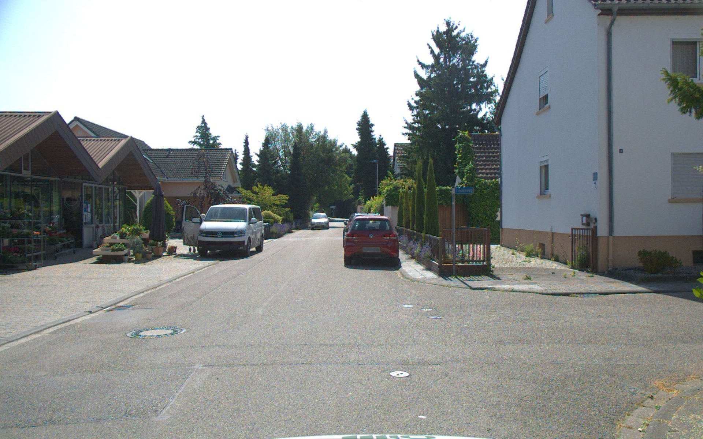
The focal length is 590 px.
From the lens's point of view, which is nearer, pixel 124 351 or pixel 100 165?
pixel 124 351

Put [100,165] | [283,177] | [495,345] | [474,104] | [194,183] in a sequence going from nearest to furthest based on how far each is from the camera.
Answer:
[495,345] < [100,165] < [194,183] < [474,104] < [283,177]

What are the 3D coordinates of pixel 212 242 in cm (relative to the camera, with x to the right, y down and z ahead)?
(-538, 94, 2192)

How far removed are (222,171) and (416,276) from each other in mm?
32836

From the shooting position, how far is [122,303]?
11458 mm

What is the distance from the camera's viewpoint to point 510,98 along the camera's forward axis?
76.3 ft

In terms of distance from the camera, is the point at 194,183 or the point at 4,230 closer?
the point at 4,230

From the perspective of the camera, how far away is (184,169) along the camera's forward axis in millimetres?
45641

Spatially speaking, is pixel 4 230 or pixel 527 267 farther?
pixel 4 230

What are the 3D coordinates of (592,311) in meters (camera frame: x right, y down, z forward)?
(3.87, 1.49, 9.69)

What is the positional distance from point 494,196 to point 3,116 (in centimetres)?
2099

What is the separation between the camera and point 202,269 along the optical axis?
18.2 m

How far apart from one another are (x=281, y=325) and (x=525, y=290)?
20.0ft

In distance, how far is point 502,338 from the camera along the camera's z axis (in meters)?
7.39

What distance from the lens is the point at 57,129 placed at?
19.2m

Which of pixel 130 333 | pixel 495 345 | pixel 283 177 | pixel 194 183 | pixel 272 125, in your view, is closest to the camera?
pixel 495 345

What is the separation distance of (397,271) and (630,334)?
938 cm

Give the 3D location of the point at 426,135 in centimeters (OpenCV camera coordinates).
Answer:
(635, -711, 5460)

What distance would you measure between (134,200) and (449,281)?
100.0 ft

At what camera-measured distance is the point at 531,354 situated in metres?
6.63

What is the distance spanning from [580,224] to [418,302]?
7.76 m

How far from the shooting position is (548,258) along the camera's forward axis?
1867 centimetres

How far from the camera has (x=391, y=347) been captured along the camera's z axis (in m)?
7.00
